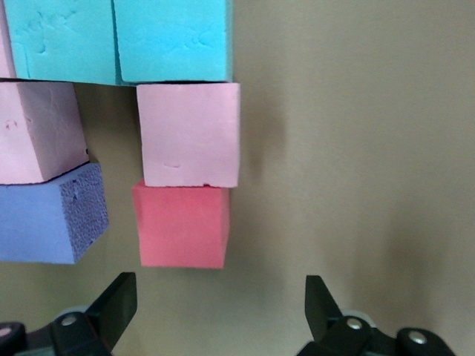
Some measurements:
side offset from the fingertips to the purple block @ (52,220):
left: 11.7 cm
Cam-frame end effector up/down to face the purple block @ (52,220):
up
fingers to the purple block @ (52,220) forward along the approach axis:
3.3 cm
